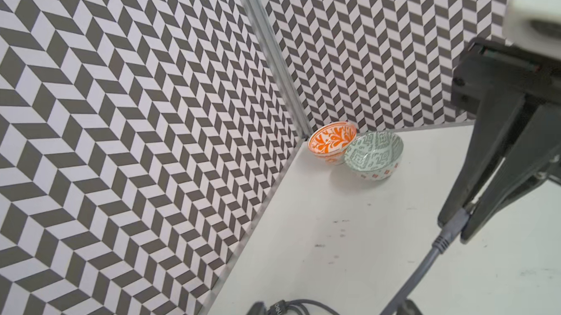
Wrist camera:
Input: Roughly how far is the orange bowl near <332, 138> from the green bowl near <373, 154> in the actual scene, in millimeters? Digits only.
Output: 113
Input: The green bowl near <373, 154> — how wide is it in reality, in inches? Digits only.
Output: 4.3
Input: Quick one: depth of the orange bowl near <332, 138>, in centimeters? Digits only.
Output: 65.1
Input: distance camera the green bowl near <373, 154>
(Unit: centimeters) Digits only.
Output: 58.0
